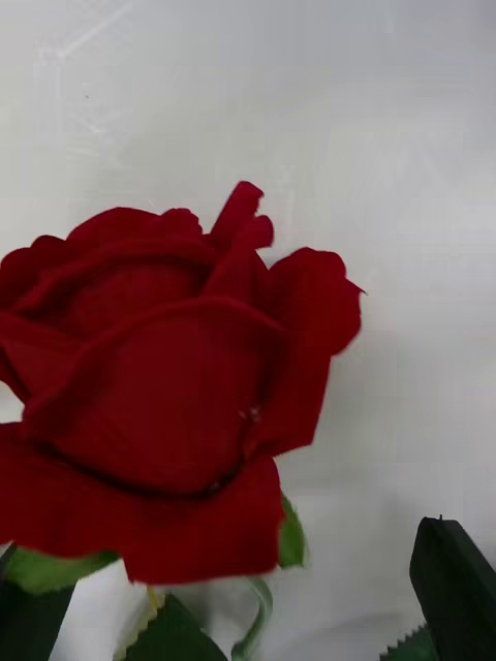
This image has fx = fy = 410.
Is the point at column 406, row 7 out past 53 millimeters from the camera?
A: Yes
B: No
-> A
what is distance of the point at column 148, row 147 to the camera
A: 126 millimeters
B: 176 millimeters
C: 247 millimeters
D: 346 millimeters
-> A
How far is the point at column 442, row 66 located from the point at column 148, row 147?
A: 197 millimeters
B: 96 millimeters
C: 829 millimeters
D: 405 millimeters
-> B
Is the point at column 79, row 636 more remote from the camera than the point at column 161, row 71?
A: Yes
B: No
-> A
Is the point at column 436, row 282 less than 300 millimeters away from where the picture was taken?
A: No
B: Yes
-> B
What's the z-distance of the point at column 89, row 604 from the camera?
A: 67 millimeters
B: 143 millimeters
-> B
